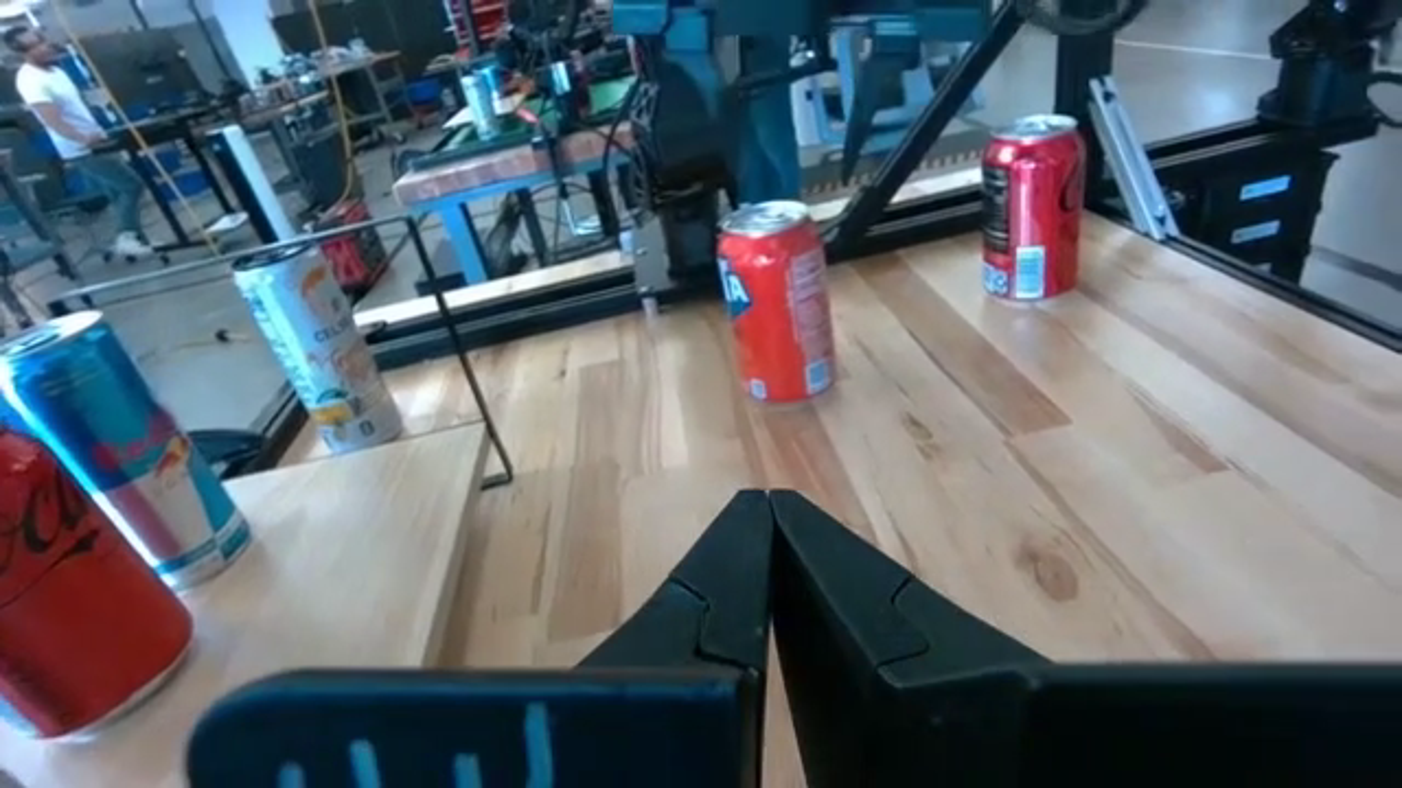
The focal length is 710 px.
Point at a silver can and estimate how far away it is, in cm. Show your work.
Pixel: (285, 276)
Edges: (283, 367), (356, 327)
Size in pixels = sqrt((356 - 283)**2 + (367 - 327)**2) = 83 px
Real size ~ 5.6 cm
Distance = focal length * real size / size in pixels = 710 * 5.6 / 83 = 47.9 cm
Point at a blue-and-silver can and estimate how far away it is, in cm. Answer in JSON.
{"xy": [75, 390], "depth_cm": 31.1}
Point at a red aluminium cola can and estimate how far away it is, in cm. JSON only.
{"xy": [95, 620], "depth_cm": 27.7}
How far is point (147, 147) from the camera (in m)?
4.00
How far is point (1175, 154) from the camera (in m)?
0.67
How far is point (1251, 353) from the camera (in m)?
0.42
